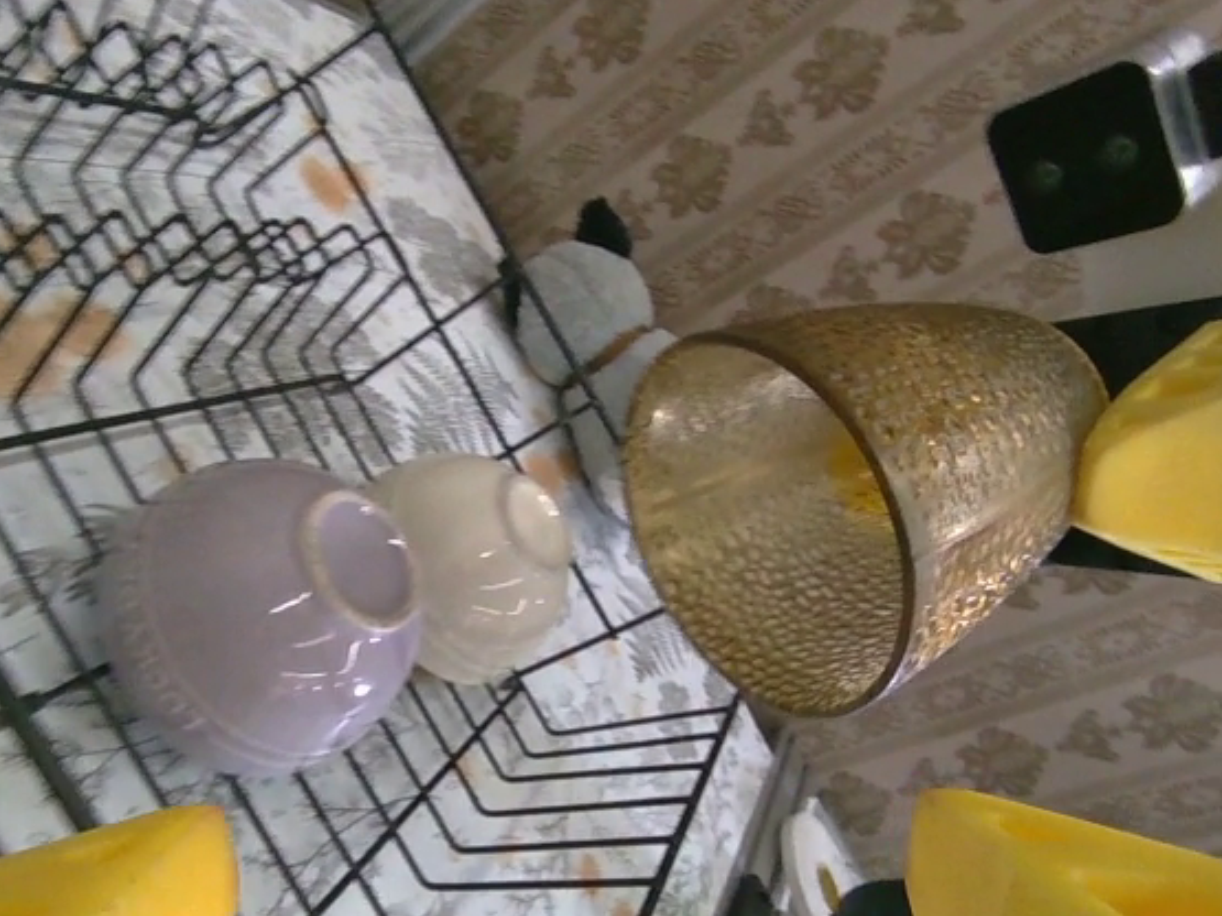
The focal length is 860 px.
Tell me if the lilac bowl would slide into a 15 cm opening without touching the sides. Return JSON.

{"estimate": true}

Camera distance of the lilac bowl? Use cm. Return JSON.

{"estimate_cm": 26.3}

